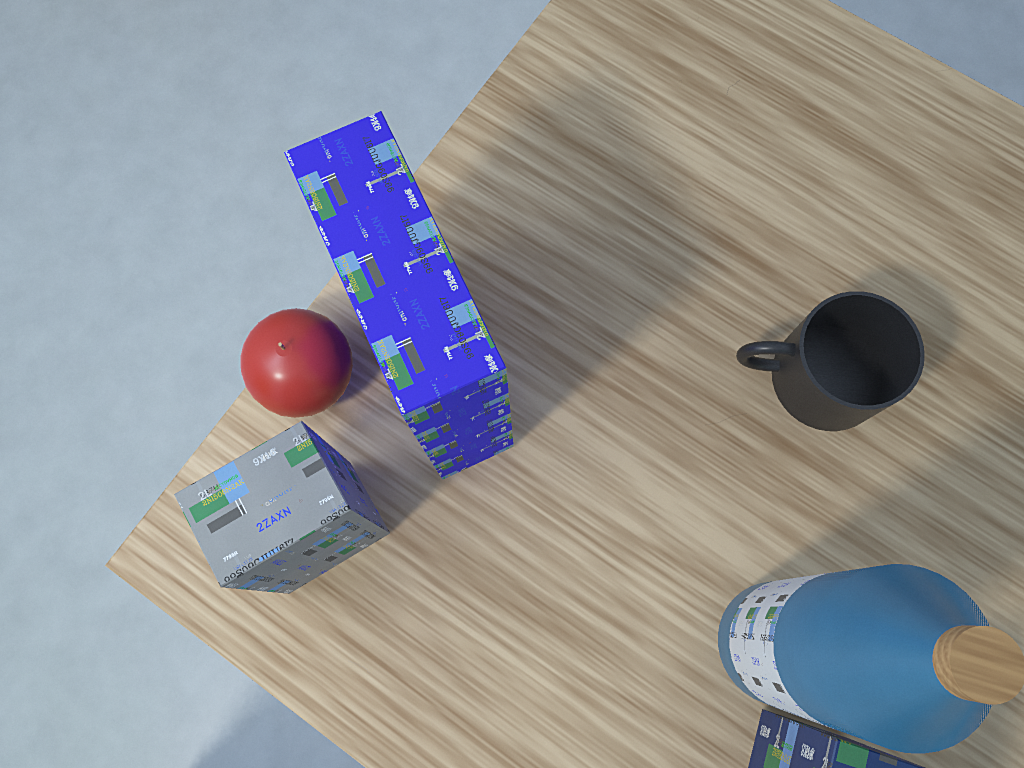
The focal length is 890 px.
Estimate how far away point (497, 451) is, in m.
0.684
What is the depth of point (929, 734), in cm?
40.3
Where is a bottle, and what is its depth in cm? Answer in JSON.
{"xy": [872, 654], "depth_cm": 40.3}
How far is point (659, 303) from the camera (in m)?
0.724
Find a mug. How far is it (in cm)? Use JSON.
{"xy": [844, 360], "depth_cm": 70.5}
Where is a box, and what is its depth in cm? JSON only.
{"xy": [281, 513], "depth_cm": 53.1}
